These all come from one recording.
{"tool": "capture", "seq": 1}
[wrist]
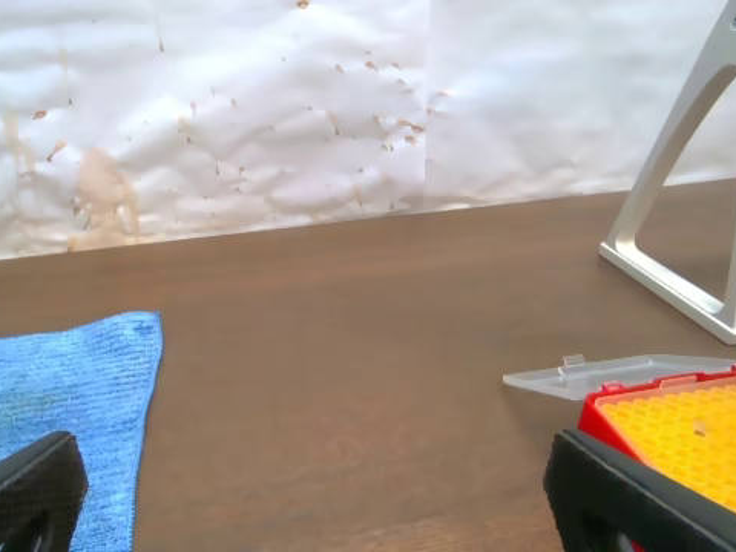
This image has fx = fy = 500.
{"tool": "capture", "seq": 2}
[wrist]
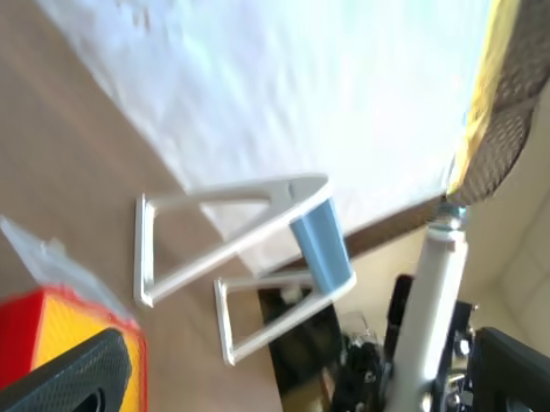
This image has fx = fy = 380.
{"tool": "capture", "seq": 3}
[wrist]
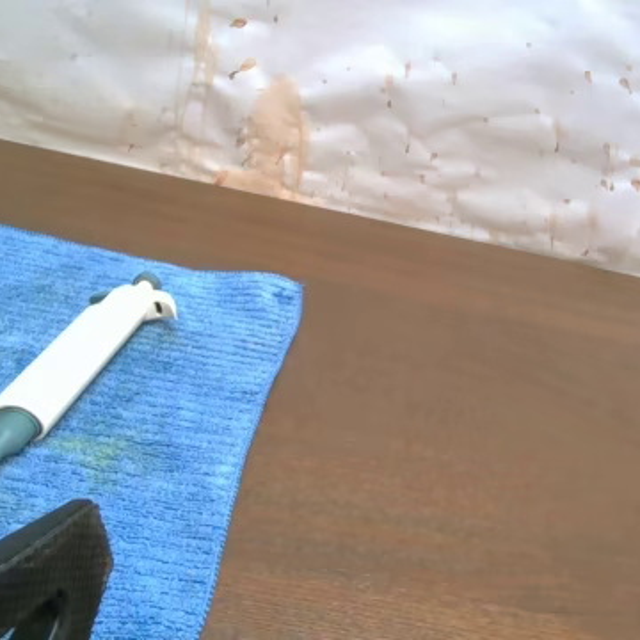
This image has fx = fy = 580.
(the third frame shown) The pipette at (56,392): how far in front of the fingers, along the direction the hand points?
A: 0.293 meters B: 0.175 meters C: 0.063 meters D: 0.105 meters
B
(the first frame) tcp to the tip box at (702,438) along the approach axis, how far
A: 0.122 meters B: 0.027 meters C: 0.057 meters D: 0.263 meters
A
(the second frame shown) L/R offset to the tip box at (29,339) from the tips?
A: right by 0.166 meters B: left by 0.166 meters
B
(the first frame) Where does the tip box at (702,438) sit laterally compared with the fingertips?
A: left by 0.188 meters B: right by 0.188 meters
B
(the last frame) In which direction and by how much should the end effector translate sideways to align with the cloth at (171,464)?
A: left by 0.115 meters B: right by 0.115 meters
A
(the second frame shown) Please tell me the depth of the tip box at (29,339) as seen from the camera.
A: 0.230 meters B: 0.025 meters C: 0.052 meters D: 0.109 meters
A
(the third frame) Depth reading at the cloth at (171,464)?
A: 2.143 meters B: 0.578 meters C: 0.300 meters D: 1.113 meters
C
